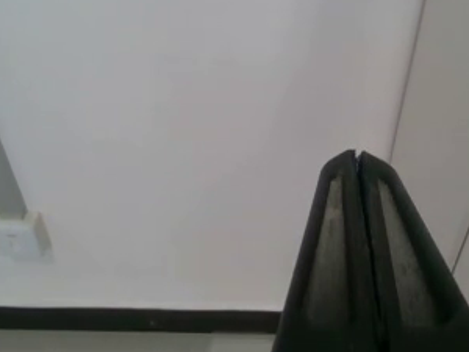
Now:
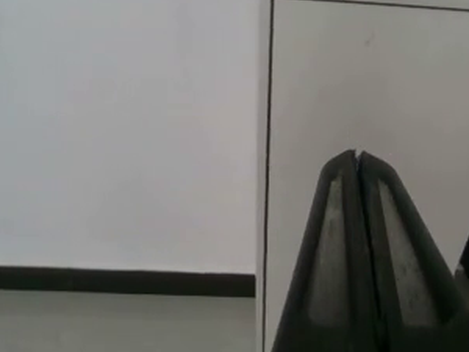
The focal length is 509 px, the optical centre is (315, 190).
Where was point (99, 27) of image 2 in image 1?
[224, 64]
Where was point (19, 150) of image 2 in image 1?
[120, 192]
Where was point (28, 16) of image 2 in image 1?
[149, 54]
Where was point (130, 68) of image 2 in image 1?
[252, 106]
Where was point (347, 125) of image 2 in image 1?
out of view
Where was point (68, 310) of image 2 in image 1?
out of view
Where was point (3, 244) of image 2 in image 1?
[89, 286]
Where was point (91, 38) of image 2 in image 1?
[214, 76]
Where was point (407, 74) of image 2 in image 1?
out of view
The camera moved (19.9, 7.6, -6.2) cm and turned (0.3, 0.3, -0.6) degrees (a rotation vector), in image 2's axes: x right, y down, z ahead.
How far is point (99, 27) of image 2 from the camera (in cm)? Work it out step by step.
Same point in image 1: (224, 64)
Lens distortion: small
With the camera's turn undone = (224, 64) rotated by (-0.3, -0.3, 0.6) degrees = (223, 66)
Shift in x = 223 - 99 = 124 px
Pixels from centre = 223 - 315 = -92 px
Depth = (focal length · move right - pixels from centre · move ahead) / shift = (509 · 19.9 - (-92) · (-6.2)) / 124 = (10129.1 - 570.4) / 124 = 9558.7 / 124 = 77.1 cm
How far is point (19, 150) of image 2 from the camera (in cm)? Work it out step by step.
Same point in image 1: (120, 192)
Lens distortion: small
With the camera's turn undone = (120, 192) rotated by (-0.3, -0.3, 0.6) degrees = (117, 193)
Shift in x = 117 - 19 = 98 px
Pixels from centre = 117 - 315 = -198 px
Depth = (focal length · move right - pixels from centre · move ahead) / shift = (509 · 19.9 - (-198) · (-6.2)) / 98 = (10129.1 - 1227.6) / 98 = 8901.5 / 98 = 90.8 cm
